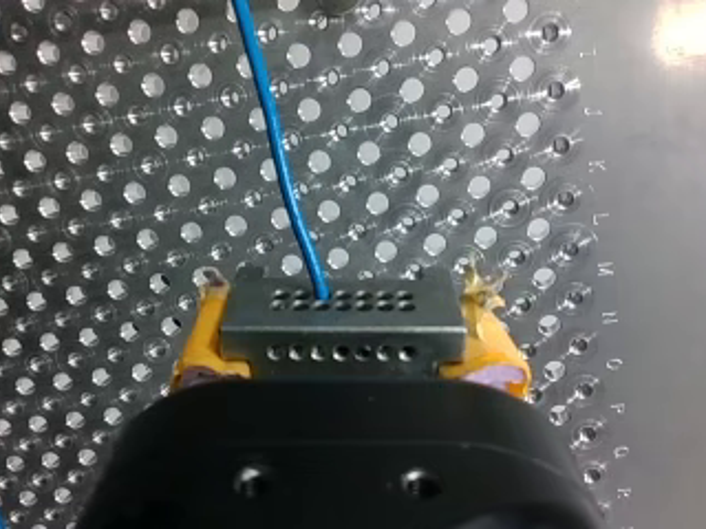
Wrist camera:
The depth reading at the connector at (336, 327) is 0.117 metres.
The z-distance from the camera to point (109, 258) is 0.288 metres.
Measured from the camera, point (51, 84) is 0.269 metres away.
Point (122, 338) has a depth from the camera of 0.298 metres.
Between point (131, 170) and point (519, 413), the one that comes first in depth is point (519, 413).
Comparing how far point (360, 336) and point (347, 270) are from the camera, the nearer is point (360, 336).
